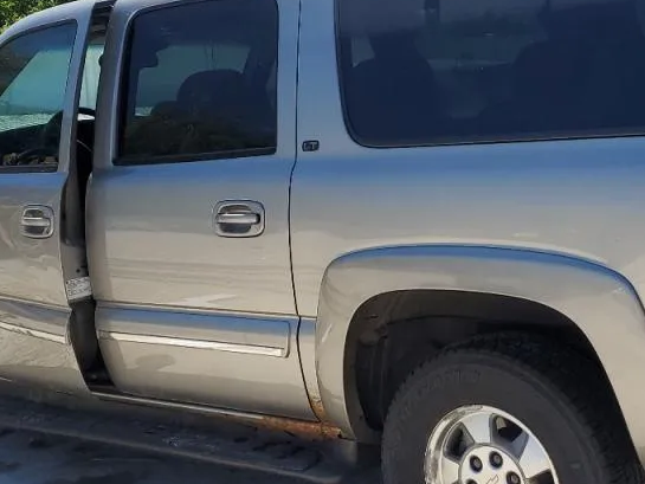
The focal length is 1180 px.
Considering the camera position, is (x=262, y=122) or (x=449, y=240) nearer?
(x=449, y=240)

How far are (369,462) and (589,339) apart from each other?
1287mm

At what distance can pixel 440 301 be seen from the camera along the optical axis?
367 cm

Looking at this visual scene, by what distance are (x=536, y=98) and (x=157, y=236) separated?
164 cm

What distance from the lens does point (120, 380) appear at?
15.6ft

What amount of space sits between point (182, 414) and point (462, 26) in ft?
6.34

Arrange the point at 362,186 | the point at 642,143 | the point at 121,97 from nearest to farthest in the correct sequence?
1. the point at 642,143
2. the point at 362,186
3. the point at 121,97

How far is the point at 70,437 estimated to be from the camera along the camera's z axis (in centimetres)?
501

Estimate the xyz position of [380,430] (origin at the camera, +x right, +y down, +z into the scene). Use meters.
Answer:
(0.20, 0.65, 4.05)

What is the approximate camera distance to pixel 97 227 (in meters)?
4.63

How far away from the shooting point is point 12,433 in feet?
19.6

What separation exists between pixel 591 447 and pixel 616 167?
810 millimetres

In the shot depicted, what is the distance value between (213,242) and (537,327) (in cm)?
125

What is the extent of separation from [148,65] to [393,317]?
1.53m

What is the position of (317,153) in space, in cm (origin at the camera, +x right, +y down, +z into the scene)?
(-1, -29, 391)

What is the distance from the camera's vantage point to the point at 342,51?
154 inches

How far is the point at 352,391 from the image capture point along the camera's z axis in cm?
393

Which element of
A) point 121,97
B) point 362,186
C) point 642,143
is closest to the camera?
point 642,143

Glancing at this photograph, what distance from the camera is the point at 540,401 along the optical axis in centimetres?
337

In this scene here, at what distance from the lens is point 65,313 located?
470cm

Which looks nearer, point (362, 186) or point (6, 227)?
point (362, 186)

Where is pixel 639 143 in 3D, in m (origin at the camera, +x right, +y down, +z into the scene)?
(0.85, -0.27, 3.11)

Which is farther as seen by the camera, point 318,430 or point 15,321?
point 15,321
